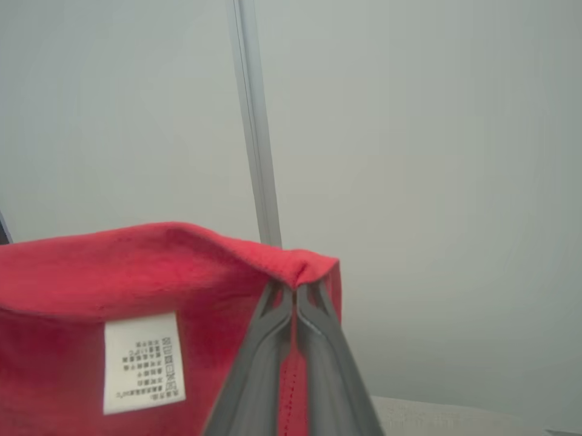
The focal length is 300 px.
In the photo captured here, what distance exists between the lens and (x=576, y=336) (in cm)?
54.7

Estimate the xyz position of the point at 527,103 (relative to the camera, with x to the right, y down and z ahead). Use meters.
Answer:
(0.394, -0.192, 0.501)

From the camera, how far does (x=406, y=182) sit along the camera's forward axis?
594mm

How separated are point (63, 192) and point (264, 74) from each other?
28.45 inches

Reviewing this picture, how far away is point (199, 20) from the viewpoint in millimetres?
650

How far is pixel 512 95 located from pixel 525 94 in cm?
1.9

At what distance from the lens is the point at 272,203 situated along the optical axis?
0.70 m

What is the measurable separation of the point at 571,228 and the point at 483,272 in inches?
6.36

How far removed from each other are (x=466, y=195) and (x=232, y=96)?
0.52 m

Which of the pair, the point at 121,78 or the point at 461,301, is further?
the point at 121,78

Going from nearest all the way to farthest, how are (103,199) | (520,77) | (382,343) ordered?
(520,77) → (382,343) → (103,199)

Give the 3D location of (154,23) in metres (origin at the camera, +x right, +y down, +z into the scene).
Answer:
(-0.299, -0.428, 0.677)

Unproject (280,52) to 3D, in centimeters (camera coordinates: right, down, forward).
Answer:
(-2.0, -32.7, 61.6)

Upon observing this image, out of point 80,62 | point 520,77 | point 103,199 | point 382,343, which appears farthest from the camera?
point 103,199

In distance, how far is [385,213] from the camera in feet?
2.04

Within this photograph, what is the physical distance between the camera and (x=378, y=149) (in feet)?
1.96

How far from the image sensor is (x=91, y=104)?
0.79m

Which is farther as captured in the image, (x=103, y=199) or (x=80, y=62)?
(x=103, y=199)

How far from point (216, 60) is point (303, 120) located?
0.23 m

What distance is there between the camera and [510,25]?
48.7 cm

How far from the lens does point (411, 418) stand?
0.44 meters

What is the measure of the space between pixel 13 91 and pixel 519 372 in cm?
149.1

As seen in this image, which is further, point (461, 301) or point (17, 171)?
point (17, 171)
